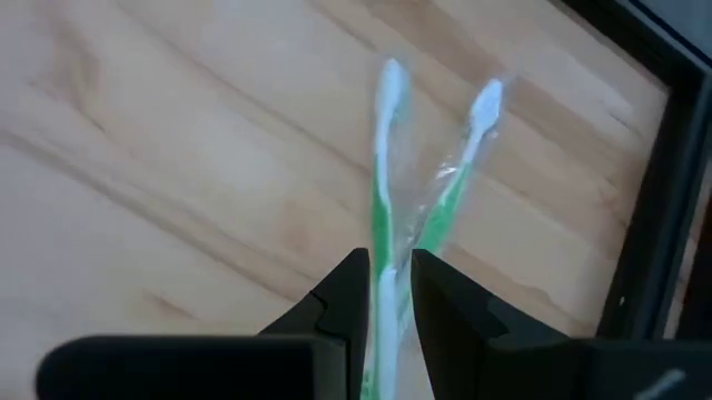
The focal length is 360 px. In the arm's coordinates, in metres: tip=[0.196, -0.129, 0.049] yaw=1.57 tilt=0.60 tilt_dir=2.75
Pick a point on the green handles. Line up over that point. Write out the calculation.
Green handles: at (382, 261)
Spot straight below the gripper: (342, 264)
Gap right in the image ≈ 0.019 m
Gap up in the image ≈ 0.002 m
Image right, in the arm's axes = (cos(yaw), sin(yaw)) = (cos(1.57), sin(1.57)) = (0.001, 1.000)
Image up, in the arm's axes = (-sin(yaw), cos(yaw)) = (-1.000, 0.001)
Move = gap right × image right + gap up × image up = 0.019 × (0.001, 1.000) + 0.002 × (-1.000, 0.001) = (-0.002, 0.019) m
Target = tip + move = (0.196, -0.129) + (-0.002, 0.019) = (0.194, -0.110) m
Length of the move = √((-0.002)² + 0.019²) = 0.019 m
Already lined up (within 0.02 m)? 0.019 < 0.02, so yes
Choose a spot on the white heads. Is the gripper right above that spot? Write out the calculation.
White heads: at (388, 82)
Spot straight below the gripper: (342, 264)
Gap right in the image ≈ 0.024 m
Gap up in the image ≈ 0.097 m
Image right, in the arm's axes = (cos(yaw), sin(yaw)) = (cos(1.57), sin(1.57)) = (0.001, 1.000)
Image up, in the arm's axes = (-sin(yaw), cos(yaw)) = (-1.000, 0.001)
Move = gap right × image right + gap up × image up = 0.024 × (0.001, 1.000) + 0.097 × (-1.000, 0.001) = (-0.097, 0.024) m
Target = tip + move = (0.196, -0.129) + (-0.097, 0.024) = (0.099, -0.105) m
Length of the move = √((-0.097)² + 0.024²) = 0.100 m
Lined up (within 0.02 m)? 0.100 ≥ 0.02, so no
